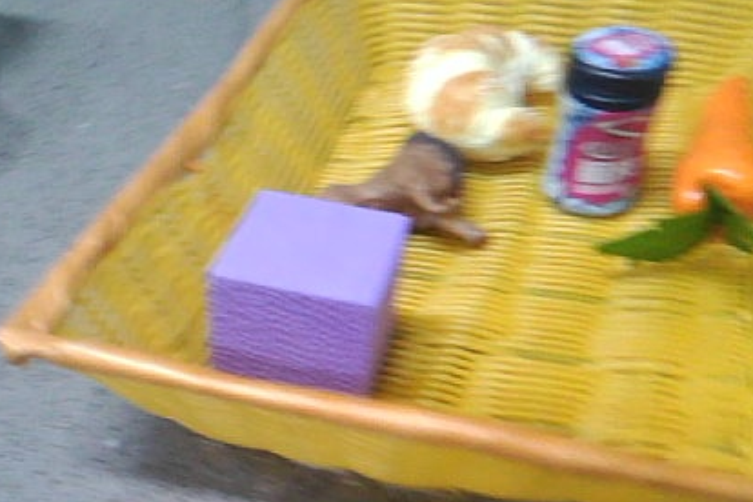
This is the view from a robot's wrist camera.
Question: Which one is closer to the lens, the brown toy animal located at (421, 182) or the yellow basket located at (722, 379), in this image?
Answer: The yellow basket

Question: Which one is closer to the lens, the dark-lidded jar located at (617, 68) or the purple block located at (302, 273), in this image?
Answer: The purple block

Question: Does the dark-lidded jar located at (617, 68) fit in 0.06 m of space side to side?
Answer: Yes

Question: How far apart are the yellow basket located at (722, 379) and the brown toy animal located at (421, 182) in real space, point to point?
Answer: 0.158 m

